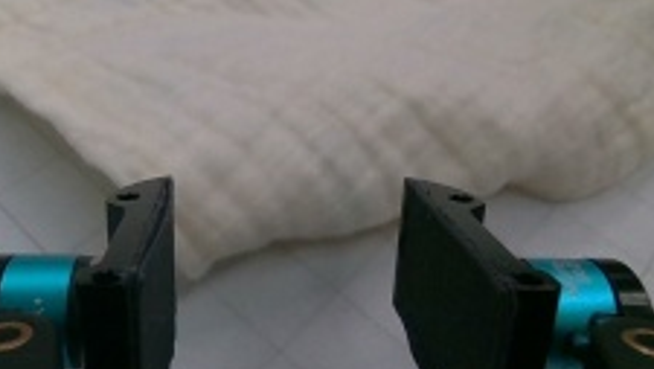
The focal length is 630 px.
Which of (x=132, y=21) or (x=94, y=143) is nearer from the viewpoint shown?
(x=94, y=143)

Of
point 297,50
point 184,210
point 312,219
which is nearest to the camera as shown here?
point 184,210

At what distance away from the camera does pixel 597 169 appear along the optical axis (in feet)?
0.571

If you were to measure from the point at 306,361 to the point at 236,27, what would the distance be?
9.9 cm

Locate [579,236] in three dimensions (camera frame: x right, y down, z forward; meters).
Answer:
(0.060, 0.013, 0.164)

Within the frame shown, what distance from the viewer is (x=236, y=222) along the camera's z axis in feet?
0.433

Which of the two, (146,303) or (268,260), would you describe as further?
(268,260)

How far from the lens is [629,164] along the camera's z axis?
0.595 ft

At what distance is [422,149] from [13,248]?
9.4cm

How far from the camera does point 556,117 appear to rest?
16.8 cm

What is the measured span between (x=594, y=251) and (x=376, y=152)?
2.43 inches

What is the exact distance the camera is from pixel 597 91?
0.592ft

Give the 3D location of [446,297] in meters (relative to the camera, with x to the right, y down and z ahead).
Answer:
(0.015, 0.015, 0.087)

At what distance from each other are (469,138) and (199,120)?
0.062 meters

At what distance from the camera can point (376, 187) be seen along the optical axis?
0.140 meters

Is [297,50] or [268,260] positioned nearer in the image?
[268,260]

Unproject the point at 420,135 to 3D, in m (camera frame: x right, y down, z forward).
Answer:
(0.020, -0.011, 0.148)

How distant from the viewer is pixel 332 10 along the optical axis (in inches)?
7.99

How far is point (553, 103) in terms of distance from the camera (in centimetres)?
17.0

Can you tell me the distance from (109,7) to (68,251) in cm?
9.0

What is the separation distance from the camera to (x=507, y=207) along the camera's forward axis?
0.541 ft

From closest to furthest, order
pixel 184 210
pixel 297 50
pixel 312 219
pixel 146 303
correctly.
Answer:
pixel 146 303 → pixel 184 210 → pixel 312 219 → pixel 297 50

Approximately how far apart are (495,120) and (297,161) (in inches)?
1.88
